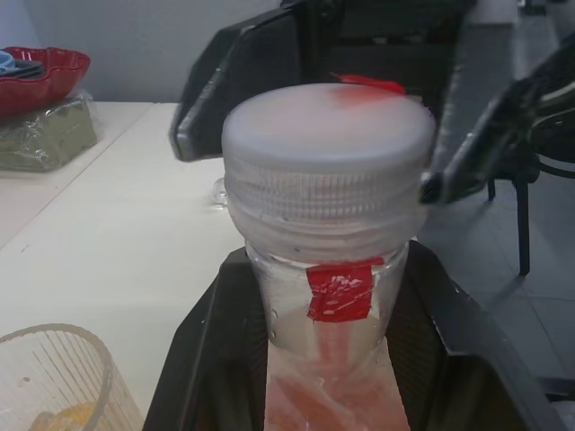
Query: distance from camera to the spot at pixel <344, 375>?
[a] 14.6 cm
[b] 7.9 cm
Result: b
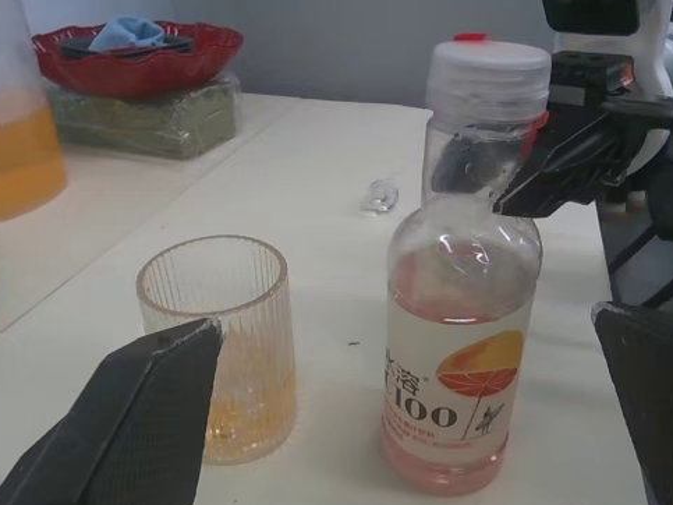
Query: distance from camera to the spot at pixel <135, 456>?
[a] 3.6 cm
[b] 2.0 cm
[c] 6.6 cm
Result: c
